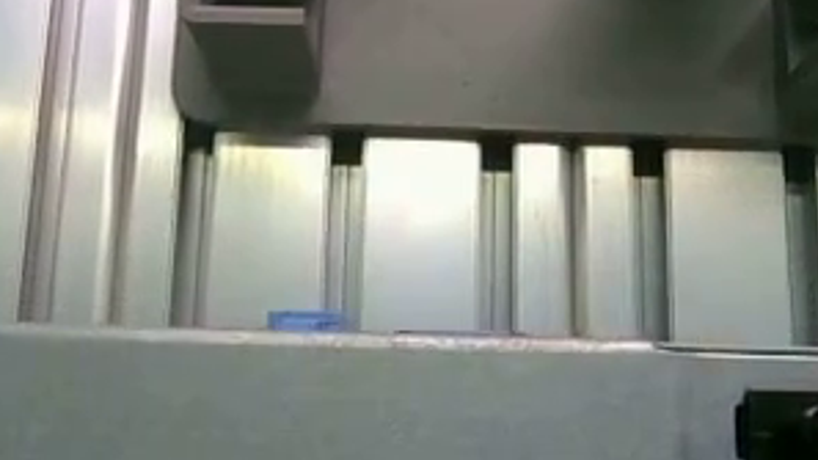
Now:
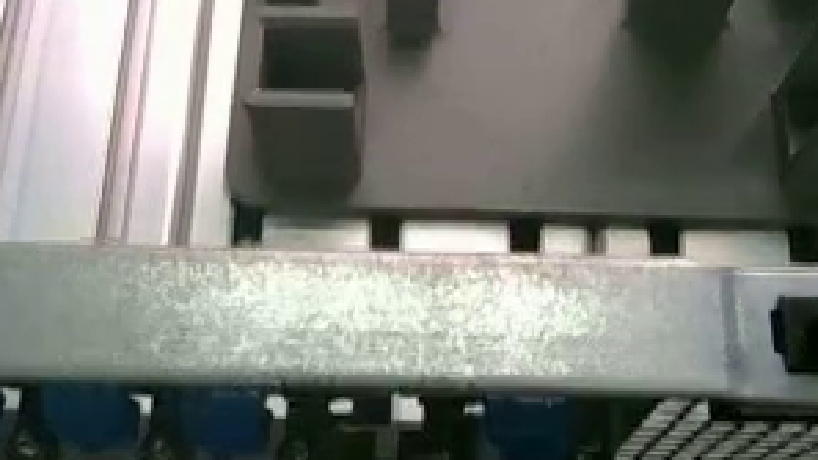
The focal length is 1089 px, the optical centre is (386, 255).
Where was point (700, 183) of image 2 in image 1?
[689, 98]
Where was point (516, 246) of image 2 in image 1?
[487, 171]
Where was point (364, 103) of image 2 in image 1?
[323, 9]
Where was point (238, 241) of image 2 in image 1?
[187, 160]
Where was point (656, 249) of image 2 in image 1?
[639, 171]
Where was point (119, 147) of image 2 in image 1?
[57, 54]
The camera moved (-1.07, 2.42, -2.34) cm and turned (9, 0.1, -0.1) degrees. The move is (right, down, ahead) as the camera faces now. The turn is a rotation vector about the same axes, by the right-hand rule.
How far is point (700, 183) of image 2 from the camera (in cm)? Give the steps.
In image 1: (689, 98)
Lens distortion: small
Without the rotation = (689, 98) rotated by (-9, -0.1, 0.1) degrees = (684, 271)
Parallax in y = 271 - 183 = 88 px
Pixels from centre = 271 - 255 = 16 px
Depth = (focal length * move down - pixels from centre * move ahead) / parallax = (1089 * 2.42 - 16 * (-2.34)) / 88 = (2635.38 - (-37.44)) / 88 = 2672.82 / 88 = 30.4 cm
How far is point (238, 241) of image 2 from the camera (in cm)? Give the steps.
In image 1: (187, 160)
Lens distortion: small
Without the rotation = (187, 160) rotated by (-9, -0.1, 0.1) degrees = (185, 331)
Parallax in y = 331 - 241 = 90 px
Pixels from centre = 331 - 255 = 76 px
Depth = (focal length * move down - pixels from centre * move ahead) / parallax = (1089 * 2.42 - 76 * (-2.34)) / 90 = (2635.38 - (-177.84)) / 90 = 2813.22 / 90 = 31.3 cm
